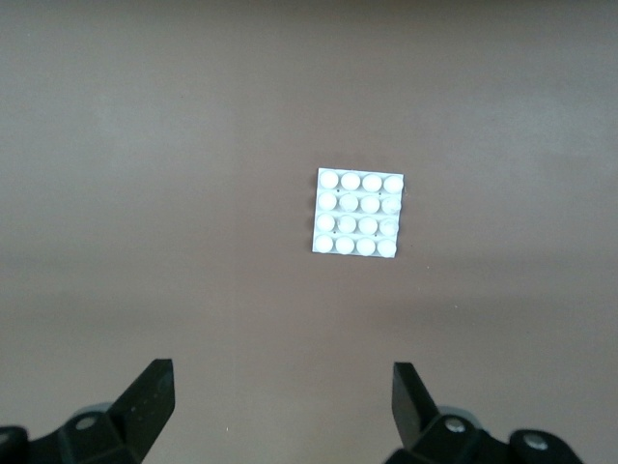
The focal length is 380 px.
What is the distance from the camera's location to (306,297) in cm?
58.9

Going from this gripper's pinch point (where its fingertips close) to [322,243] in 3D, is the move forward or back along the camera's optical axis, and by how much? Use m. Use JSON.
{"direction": "forward", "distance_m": 0.409}

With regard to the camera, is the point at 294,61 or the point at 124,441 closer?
the point at 124,441

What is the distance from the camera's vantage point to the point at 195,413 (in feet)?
2.031

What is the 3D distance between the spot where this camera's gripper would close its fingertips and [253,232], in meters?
0.423

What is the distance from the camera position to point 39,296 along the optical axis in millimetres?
592

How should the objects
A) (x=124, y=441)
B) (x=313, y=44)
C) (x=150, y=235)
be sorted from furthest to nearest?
(x=150, y=235)
(x=313, y=44)
(x=124, y=441)

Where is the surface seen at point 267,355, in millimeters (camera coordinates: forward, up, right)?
(603, -197, -70)

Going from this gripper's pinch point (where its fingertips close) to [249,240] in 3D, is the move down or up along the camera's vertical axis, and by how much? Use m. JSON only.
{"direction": "up", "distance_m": 0.049}

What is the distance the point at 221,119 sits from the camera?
55.1 centimetres

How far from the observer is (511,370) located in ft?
1.979

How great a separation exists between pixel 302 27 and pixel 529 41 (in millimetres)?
327

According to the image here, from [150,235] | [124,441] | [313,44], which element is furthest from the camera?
[150,235]

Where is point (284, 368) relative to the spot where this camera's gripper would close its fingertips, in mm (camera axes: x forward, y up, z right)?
(442, -160, -33)

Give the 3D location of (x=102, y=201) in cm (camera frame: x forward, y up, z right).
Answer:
(57.0, 4.9, -32.0)

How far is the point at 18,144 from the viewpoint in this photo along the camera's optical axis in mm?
558

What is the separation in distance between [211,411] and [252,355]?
0.401 feet

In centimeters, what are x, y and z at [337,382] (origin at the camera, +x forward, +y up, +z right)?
(60.9, -24.3, 4.2)

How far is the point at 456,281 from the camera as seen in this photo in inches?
22.99

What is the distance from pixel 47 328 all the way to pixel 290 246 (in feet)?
1.366

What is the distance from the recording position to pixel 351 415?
617 millimetres

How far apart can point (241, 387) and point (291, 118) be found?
1.425 ft

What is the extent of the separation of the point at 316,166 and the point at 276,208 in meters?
0.087

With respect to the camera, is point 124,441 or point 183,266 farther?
point 183,266

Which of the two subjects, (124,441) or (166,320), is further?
(166,320)

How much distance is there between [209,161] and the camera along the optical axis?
1.839ft

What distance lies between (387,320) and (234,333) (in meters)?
0.246
